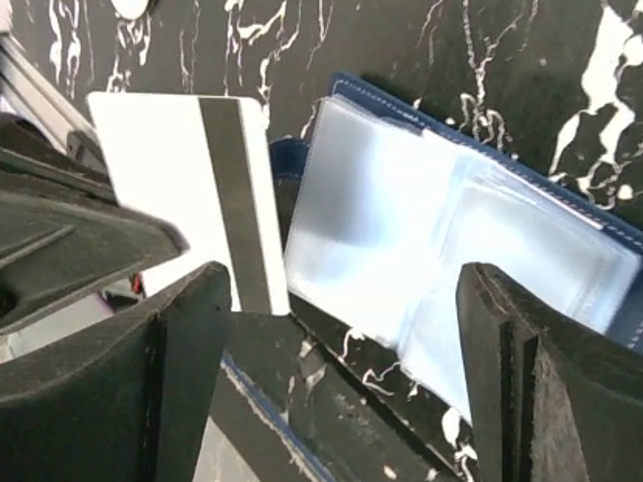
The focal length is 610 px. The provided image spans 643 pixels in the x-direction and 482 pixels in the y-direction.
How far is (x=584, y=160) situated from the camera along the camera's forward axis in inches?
7.51

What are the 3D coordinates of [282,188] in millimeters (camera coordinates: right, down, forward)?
(-19, -27, 313)

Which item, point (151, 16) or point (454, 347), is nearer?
point (454, 347)

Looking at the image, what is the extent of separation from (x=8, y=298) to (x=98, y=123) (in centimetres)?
8.1

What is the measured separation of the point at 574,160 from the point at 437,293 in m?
0.073

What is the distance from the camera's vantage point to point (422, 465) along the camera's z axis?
28.4 centimetres

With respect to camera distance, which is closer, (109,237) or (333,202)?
(109,237)

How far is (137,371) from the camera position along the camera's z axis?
0.308 ft

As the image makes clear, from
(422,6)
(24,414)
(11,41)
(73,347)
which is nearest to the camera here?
(24,414)

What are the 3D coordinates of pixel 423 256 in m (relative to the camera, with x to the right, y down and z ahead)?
(0.041, 0.006, 0.239)

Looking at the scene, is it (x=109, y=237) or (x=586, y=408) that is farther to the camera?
(x=109, y=237)

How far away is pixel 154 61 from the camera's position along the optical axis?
39.8cm

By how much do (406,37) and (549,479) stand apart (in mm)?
191

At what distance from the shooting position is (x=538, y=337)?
0.093 meters

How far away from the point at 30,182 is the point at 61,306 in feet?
0.147

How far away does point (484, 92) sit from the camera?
0.704ft

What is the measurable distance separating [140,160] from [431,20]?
0.390 ft

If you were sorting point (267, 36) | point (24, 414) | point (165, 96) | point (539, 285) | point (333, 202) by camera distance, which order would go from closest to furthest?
point (24, 414)
point (165, 96)
point (539, 285)
point (333, 202)
point (267, 36)

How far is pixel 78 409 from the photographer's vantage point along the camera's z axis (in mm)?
75

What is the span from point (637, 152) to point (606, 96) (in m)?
0.020

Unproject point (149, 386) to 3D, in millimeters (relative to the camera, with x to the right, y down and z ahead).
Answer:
(-27, 23, 100)

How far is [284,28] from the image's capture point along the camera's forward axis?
0.961 ft

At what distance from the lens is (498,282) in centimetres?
12.4
